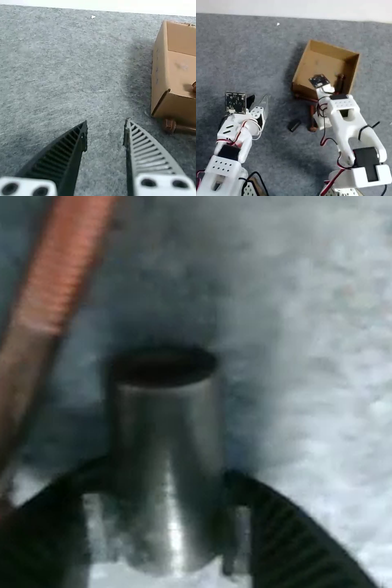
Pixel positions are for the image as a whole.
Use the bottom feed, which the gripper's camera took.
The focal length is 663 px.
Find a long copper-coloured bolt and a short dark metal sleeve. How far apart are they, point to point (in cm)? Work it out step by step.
Long copper-coloured bolt: pixel (30, 338), depth ≈ 10.2 cm
Short dark metal sleeve: pixel (167, 432), depth ≈ 9.7 cm
Gap in the image plane ≈ 2.5 cm
Depth gap = 10.2 - 9.7 = 0.5 cm
Total distance = sqrt(gap in the image plane^2 + depth gap^2) = sqrt(2.5^2 + 0.5^2) = 2.5 cm
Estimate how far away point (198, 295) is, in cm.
10.7
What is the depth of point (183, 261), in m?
0.105
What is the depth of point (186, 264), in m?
0.105
